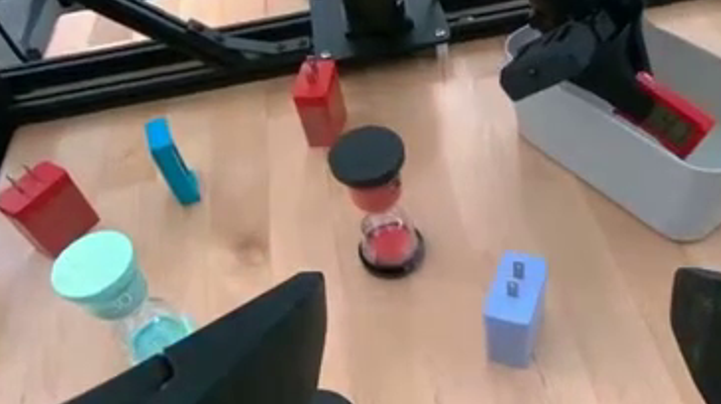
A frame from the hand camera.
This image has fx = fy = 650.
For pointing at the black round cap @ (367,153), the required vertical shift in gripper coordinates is down.
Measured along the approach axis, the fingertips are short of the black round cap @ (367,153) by 10.8 inches.
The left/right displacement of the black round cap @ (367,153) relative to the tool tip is 2.3 inches left.
